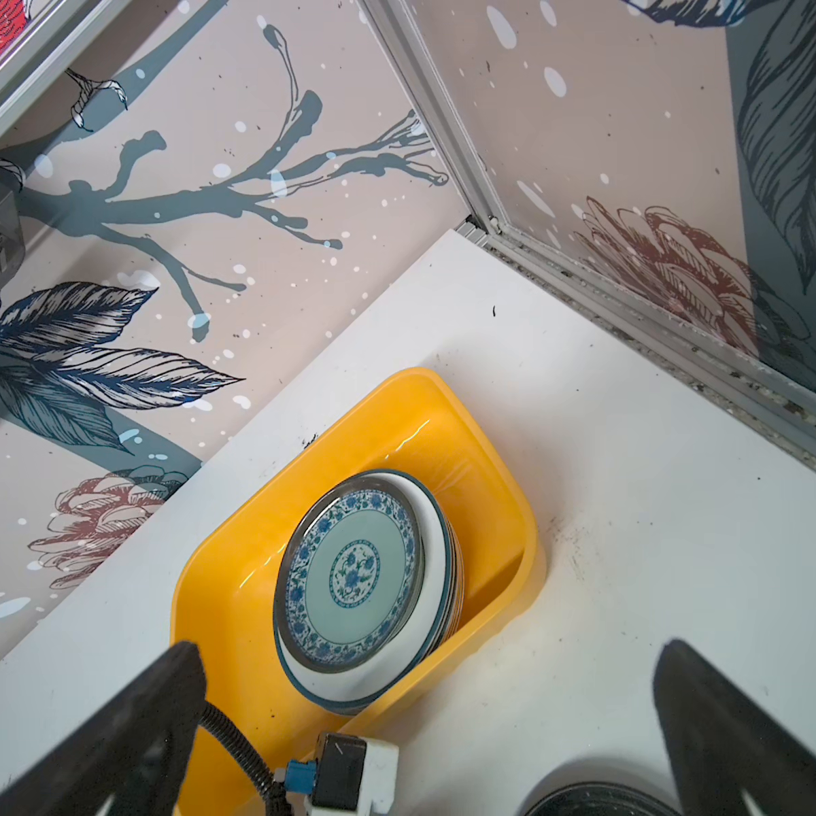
fingertips → the yellow plastic bin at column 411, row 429 (mm):
402
